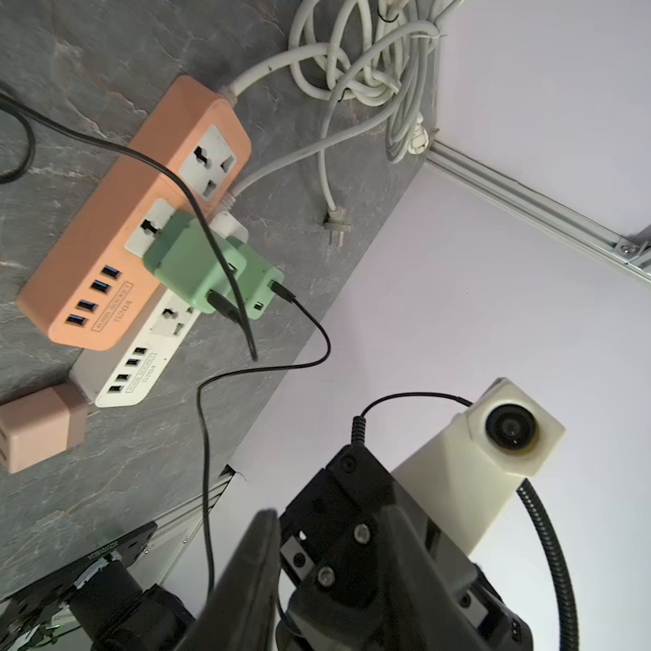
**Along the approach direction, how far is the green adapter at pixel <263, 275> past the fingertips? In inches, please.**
7.2

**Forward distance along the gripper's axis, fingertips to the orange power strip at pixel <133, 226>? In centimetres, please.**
14.1

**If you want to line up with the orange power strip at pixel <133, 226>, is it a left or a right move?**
left

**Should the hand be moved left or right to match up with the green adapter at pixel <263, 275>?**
left

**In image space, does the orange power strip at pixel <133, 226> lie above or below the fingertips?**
above

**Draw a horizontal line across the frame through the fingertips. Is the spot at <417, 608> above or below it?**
below

